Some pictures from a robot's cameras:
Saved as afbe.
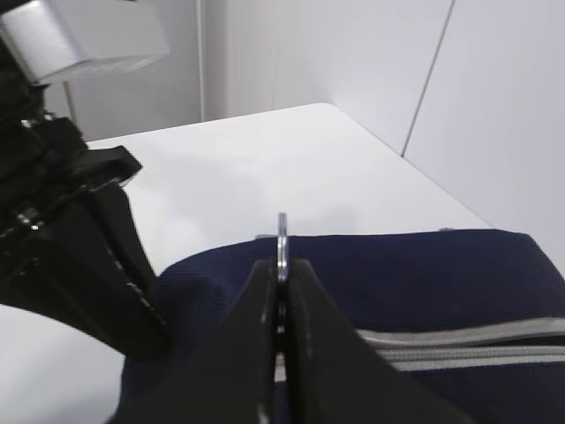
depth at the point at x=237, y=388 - 2.5 in.
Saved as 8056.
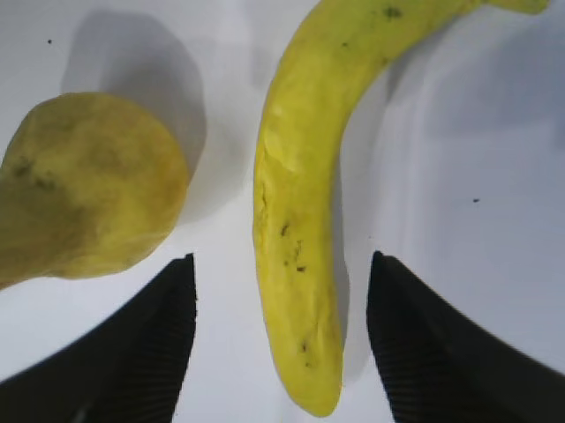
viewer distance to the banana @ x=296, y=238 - 6.3 in.
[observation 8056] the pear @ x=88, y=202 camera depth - 5.6 in.
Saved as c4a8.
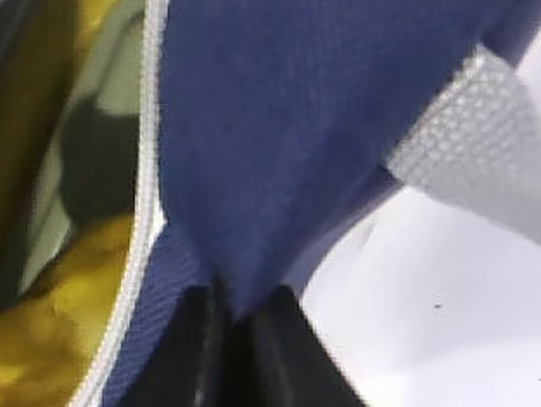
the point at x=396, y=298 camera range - 13.9 in.
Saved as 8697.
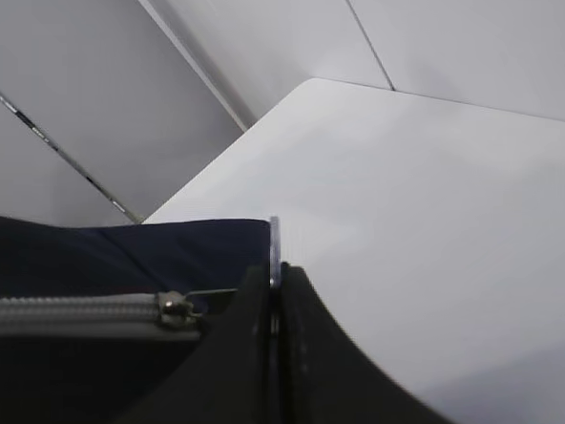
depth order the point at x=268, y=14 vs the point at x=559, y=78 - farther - The point at x=268, y=14.
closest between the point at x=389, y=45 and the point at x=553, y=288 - The point at x=553, y=288.
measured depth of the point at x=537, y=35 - 12.9 in.
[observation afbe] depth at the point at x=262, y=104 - 41.7 in.
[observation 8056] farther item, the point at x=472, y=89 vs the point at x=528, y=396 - The point at x=472, y=89.
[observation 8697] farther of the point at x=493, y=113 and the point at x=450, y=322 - The point at x=493, y=113.
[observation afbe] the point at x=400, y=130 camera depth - 26.2 in.
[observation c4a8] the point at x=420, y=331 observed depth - 13.9 in.
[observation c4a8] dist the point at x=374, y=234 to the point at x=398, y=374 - 2.3 in.
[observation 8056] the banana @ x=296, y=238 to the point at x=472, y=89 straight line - 3.5 in.
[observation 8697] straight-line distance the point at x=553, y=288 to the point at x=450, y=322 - 2.5 in.
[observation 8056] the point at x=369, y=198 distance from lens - 7.4 in.
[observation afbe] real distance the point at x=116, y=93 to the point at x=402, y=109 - 31.9 in.
